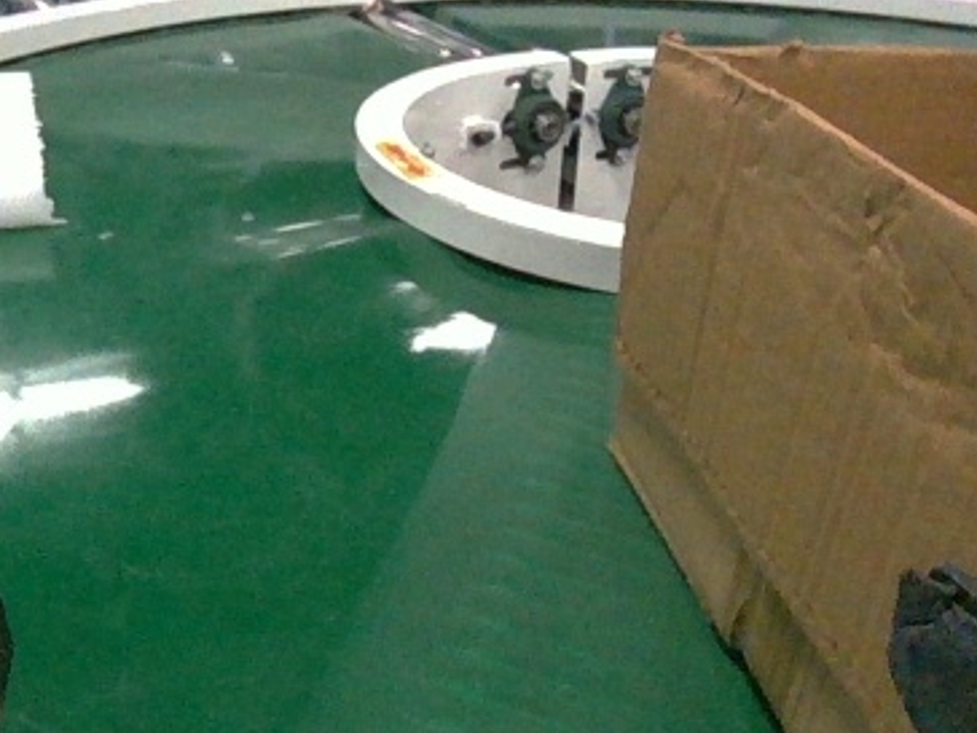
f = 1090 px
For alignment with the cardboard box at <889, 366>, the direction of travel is right.
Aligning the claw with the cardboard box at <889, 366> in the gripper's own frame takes 5.2 in to the right and 3.0 in down.
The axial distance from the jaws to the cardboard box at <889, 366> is 6.9 in.
